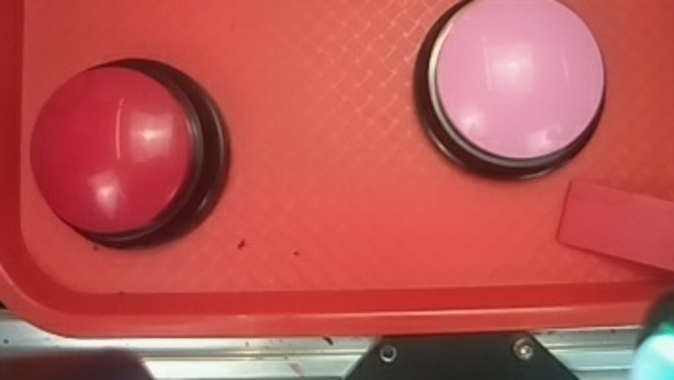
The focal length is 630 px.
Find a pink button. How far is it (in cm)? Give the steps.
Location: (515, 75)
Endpoints: (457, 13), (579, 135)
Apparent size = sqrt((579 - 457)^2 + (135 - 13)^2) = 173 px
Real size: about 7.5 cm
Distance from the camera = focal length * real size / apparent size = 630 * 7.5 / 173 = 27.3 cm
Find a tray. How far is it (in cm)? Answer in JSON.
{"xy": [304, 270], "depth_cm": 29.2}
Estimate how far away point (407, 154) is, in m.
0.296
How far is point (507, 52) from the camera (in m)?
0.269
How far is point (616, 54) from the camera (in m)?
0.300
